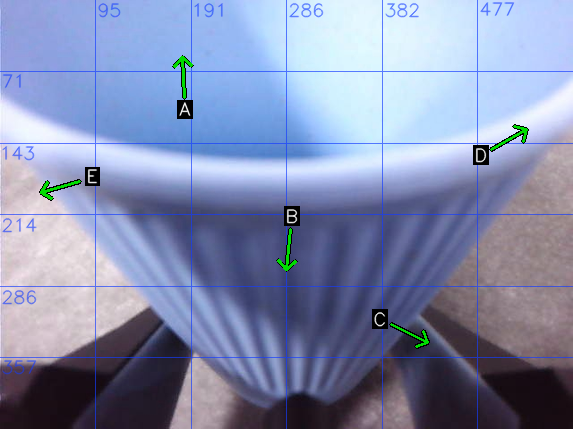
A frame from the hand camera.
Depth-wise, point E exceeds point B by 15.3 centimeters.
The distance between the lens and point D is 6.6 centimeters.
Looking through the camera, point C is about 9.9 centimeters away.
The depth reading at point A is 9.7 centimeters.
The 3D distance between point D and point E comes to 23.5 centimeters.
